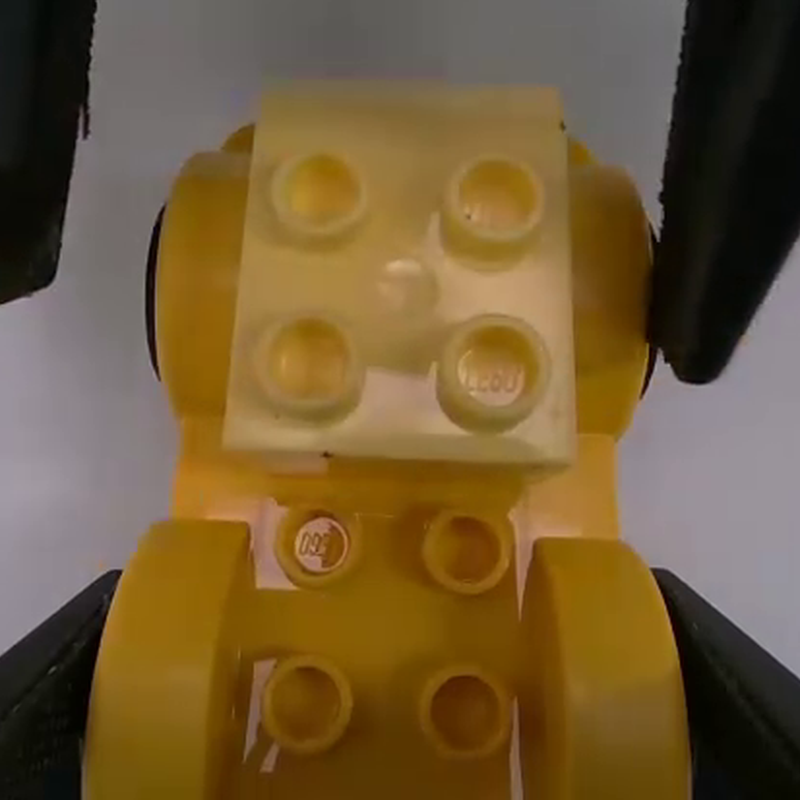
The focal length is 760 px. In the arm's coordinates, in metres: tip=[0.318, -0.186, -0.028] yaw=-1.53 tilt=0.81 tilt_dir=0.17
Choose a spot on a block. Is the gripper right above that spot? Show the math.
Block: pixel (403, 326)
Where the gripper would land: (384, 616)
Error right in the image ~ 0.008 m
Error up in the image ~ 0.027 m
Image right, in the arm's axes = (cos(yaw), sin(yaw)) = (cos(-1.53), sin(-1.53)) = (0.041, -0.999)
Image up, in the arm's axes = (-sin(yaw), cos(yaw)) = (0.999, 0.041)
Move = error right * image right + error up * image up = 0.008 * (0.041, -0.999) + 0.027 * (0.999, 0.041) = (0.027, -0.007) m
New position = tip + move = (0.318, -0.186) + (0.027, -0.007) = (0.345, -0.193) m
Distance to move = sqrt(0.027**2 + (-0.007)**2) = 0.028 m
Lined up (within 0.02 m)? 0.028 >= 0.02, so no
